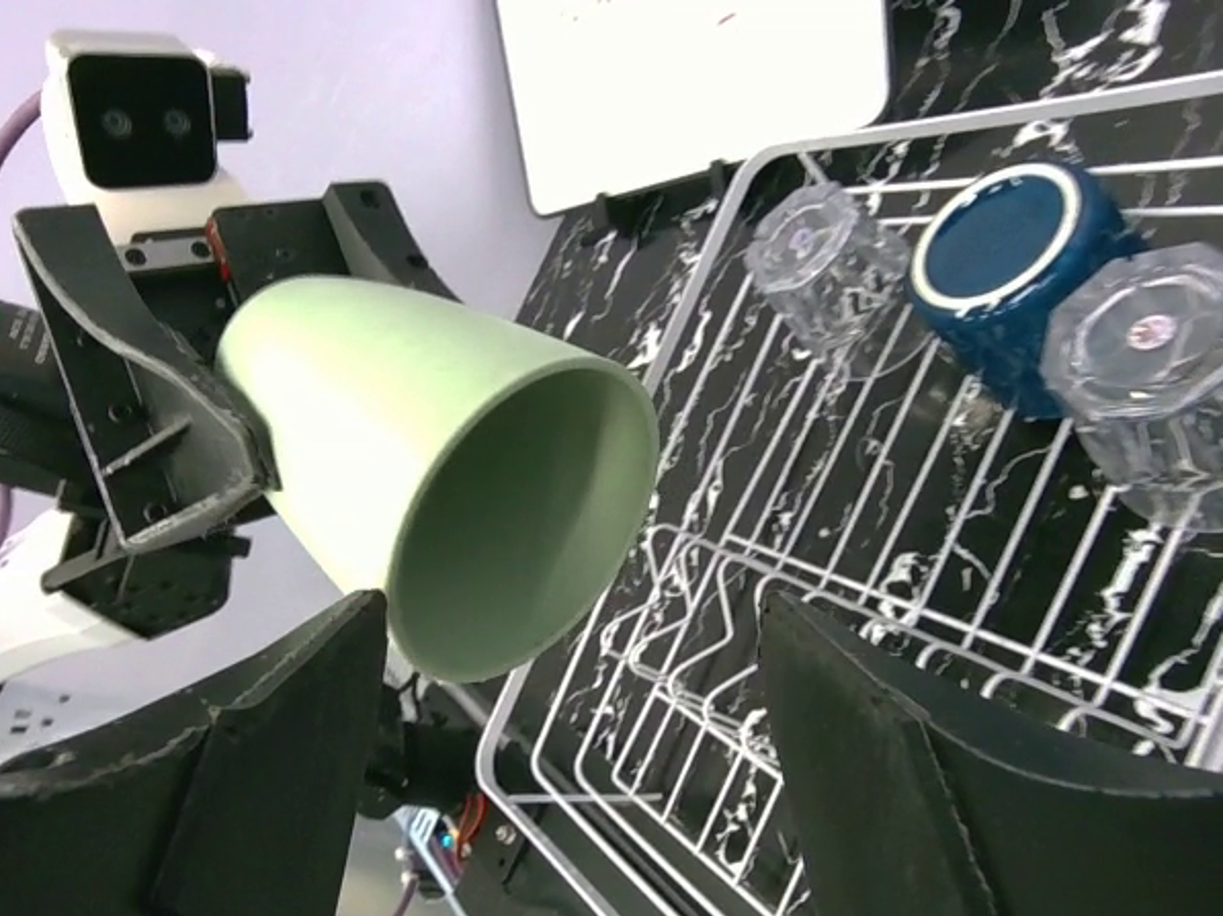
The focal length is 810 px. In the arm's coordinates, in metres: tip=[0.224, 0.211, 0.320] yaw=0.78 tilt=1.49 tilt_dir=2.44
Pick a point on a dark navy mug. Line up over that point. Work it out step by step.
Dark navy mug: at (1029, 230)
Spot straight below the gripper: (1118, 826)
Offset right in the picture: about 0.072 m (measured parallel to the ground, though from here the point appears left of the landing spot)
Offset up in the picture: about 0.205 m
Picture right, in the arm's axes = (cos(yaw), sin(yaw)) = (cos(0.78), sin(0.78)) = (0.711, 0.703)
Picture up, in the arm's axes = (-sin(yaw), cos(yaw)) = (-0.703, 0.711)
Move = offset right * picture right + offset up * picture up = 0.072 * (0.711, 0.703) + 0.205 * (-0.703, 0.711) = (-0.093, 0.196) m
Goal = tip + move = (0.224, 0.211) + (-0.093, 0.196) = (0.131, 0.407) m
Length of the move = sqrt((-0.093)^2 + 0.196^2) = 0.217 m
Already lined up (within 0.02 m)? 0.217 >= 0.02, so no
